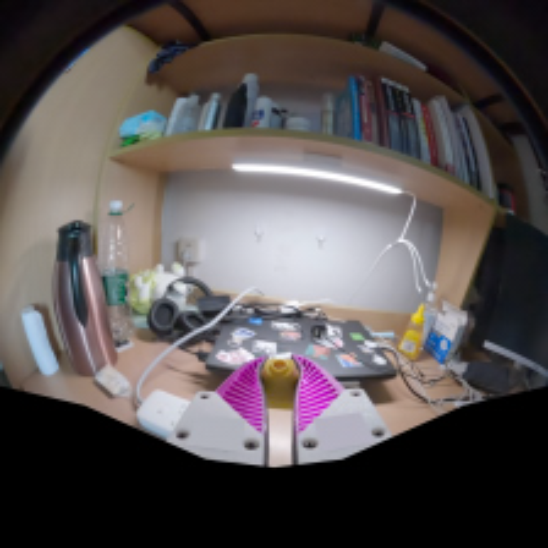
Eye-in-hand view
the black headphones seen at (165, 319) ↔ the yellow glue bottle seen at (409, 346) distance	0.626 meters
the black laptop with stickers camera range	0.402 meters
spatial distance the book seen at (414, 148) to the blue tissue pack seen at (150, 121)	0.631 meters
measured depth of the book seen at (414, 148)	0.338 meters
